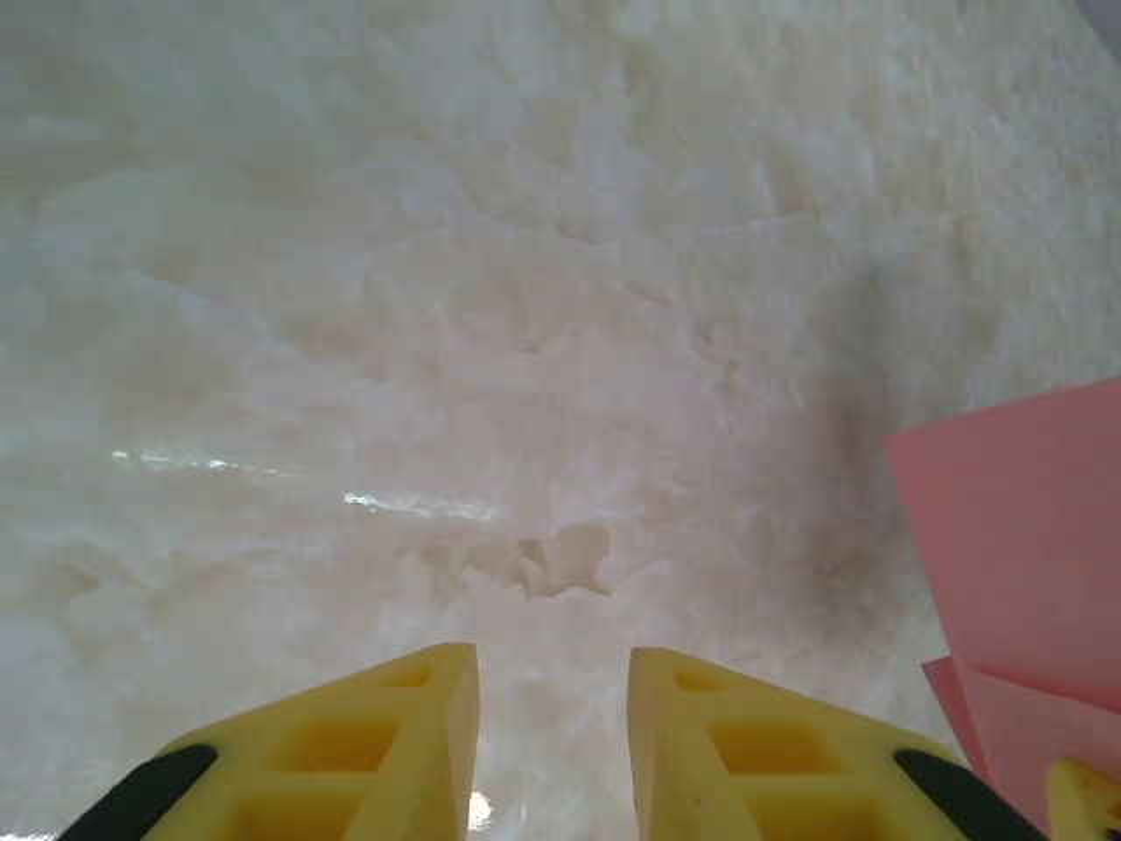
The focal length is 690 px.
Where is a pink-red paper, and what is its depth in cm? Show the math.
Position in the image: (1009, 489)
Endpoints: (1002, 405), (1063, 755)
Size in pixels = √((1063 − 1002)² + (755 − 405)²) = 355 px
Physical size ≈ 11.4 cm
Depth = focal length × physical size ÷ size in pixels = 690 × 11.4 ÷ 355 = 22.2 cm
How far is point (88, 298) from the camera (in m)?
0.166
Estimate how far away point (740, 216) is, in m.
0.296
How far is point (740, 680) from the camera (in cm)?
7.9
